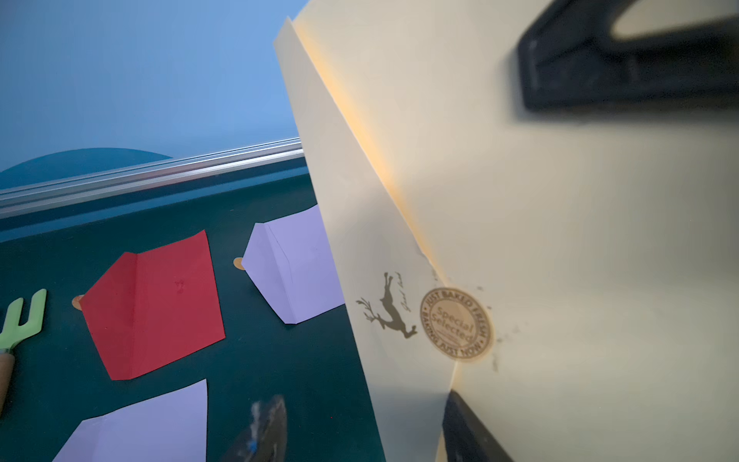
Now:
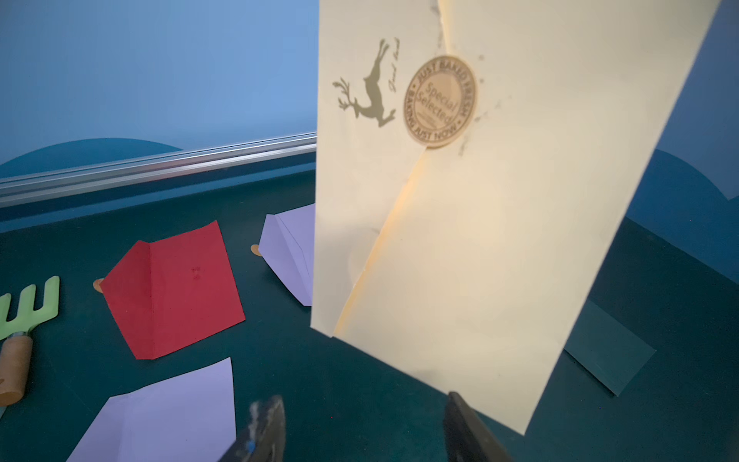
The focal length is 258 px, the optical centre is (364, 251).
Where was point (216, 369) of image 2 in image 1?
[190, 391]
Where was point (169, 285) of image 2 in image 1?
[153, 299]
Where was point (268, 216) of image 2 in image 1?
[256, 225]
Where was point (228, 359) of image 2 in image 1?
[203, 381]
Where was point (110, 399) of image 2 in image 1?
[82, 422]
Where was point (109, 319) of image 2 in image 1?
[91, 334]
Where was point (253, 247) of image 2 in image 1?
[236, 261]
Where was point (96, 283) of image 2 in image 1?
[75, 300]
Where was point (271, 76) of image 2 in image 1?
[259, 79]
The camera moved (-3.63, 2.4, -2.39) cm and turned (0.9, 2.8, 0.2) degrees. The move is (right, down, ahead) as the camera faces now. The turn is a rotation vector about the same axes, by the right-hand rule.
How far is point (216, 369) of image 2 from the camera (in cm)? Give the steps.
Match in image 1: (190, 391)
Lens distortion: small, but non-square pixels can throw off triangulation
Depth: about 30.6 cm
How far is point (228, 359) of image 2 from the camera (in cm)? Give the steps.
Match in image 1: (203, 381)
Lens distortion: small, but non-square pixels can throw off triangulation
Depth: about 31.4 cm
